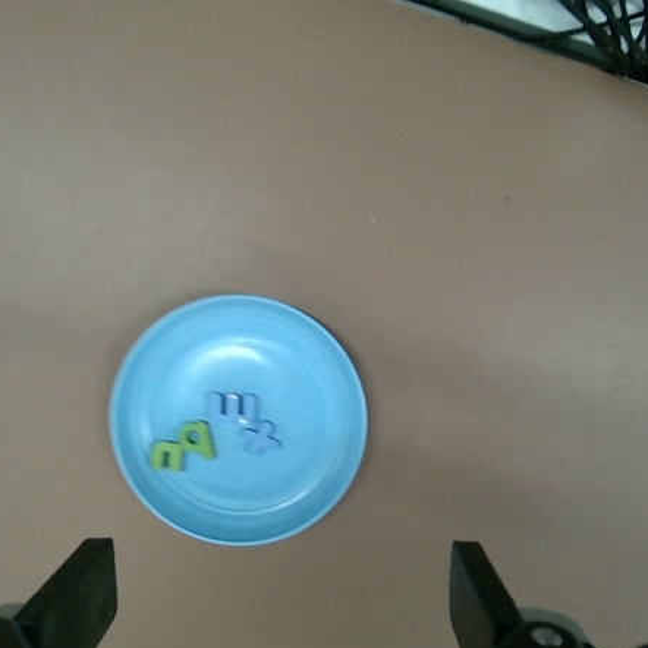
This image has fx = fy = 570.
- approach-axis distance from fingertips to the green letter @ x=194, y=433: 11.8 in
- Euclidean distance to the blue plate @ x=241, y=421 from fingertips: 11.9 in
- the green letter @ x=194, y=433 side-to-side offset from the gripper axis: left by 3.6 in
